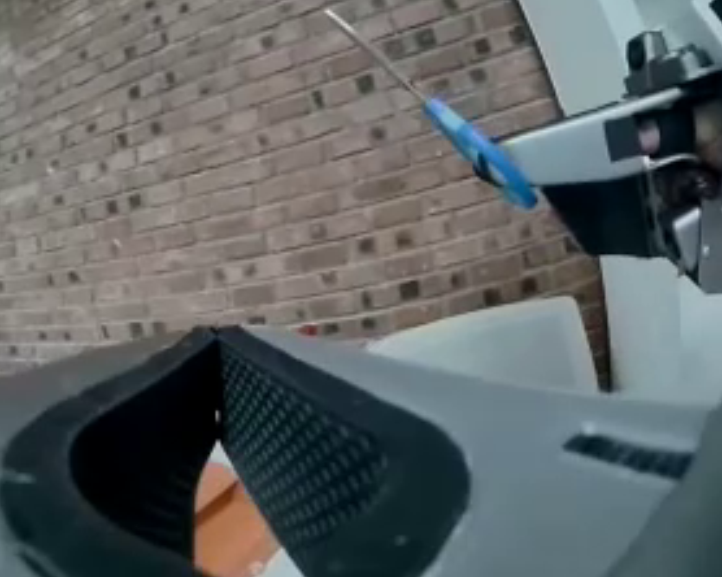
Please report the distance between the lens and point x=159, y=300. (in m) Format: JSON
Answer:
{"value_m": 0.986}
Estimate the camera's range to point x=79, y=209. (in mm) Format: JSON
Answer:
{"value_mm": 920}
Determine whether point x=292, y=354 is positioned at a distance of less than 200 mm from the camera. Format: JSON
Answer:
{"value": true}
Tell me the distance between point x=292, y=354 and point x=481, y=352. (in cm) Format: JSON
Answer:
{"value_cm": 89.2}
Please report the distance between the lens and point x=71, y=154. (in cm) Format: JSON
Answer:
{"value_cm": 87.2}
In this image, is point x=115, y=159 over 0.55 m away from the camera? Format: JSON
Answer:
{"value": true}
